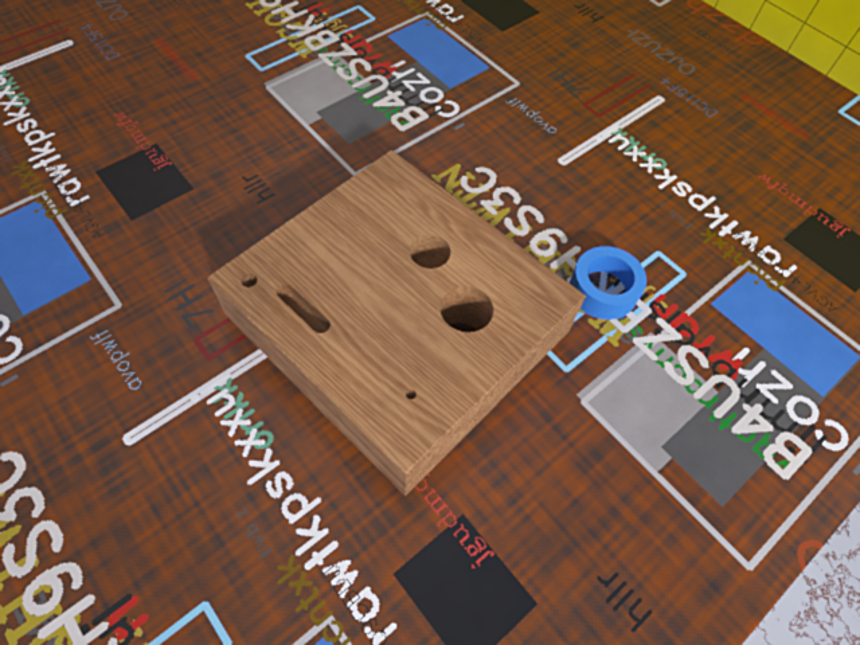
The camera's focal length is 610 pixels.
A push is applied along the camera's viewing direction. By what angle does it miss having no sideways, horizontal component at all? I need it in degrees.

30°

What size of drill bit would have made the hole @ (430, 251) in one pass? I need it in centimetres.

2.6 centimeters

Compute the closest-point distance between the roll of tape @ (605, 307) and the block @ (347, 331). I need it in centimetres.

2.0 centimeters

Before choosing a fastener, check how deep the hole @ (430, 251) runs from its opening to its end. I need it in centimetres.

2.3 centimeters

